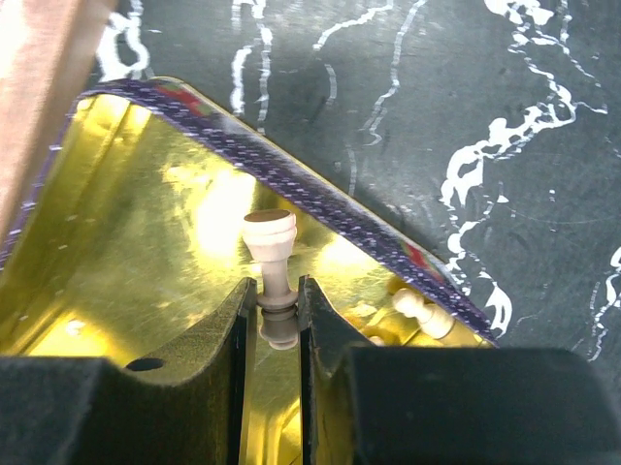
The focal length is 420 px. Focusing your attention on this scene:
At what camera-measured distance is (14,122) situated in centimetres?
15.3

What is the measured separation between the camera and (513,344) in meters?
0.223

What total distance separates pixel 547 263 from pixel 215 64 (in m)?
0.179

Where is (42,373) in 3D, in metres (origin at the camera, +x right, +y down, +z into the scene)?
(-0.021, 0.011, 0.032)

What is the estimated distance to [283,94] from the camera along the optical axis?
17.6 centimetres

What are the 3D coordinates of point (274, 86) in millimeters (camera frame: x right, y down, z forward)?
(-15, -60, 174)

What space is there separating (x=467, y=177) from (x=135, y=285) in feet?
0.536

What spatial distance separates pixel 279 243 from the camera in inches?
5.33

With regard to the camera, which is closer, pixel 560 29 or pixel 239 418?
pixel 239 418

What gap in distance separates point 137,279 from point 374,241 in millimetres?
119

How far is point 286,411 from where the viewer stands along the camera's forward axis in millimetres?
233

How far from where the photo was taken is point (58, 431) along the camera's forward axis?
0.098 ft

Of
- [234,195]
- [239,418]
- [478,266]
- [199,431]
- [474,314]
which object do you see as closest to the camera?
[199,431]

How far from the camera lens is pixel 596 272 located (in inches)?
8.19

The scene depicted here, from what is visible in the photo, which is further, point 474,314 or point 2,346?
point 2,346

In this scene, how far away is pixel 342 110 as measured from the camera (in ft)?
0.586
